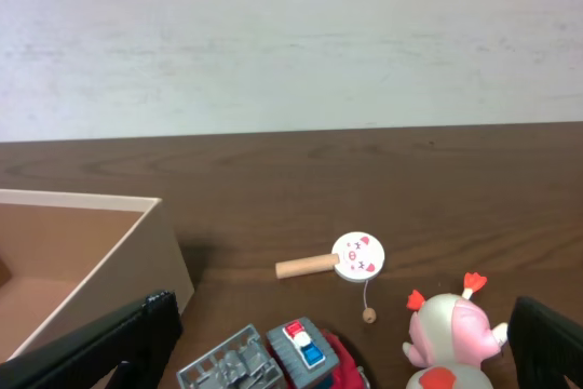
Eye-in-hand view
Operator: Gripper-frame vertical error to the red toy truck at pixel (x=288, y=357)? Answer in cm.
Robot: down by 8.8 cm
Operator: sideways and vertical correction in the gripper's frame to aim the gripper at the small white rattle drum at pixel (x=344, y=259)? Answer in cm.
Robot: right by 0.4 cm, down by 12.1 cm
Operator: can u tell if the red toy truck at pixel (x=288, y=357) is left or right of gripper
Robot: left
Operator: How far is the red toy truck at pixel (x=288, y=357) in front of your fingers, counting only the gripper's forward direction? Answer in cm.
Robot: about 6.3 cm
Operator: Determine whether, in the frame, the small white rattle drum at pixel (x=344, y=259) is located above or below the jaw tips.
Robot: above
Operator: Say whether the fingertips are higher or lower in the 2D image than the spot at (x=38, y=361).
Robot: higher
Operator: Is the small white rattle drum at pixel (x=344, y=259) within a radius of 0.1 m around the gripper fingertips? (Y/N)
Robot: N
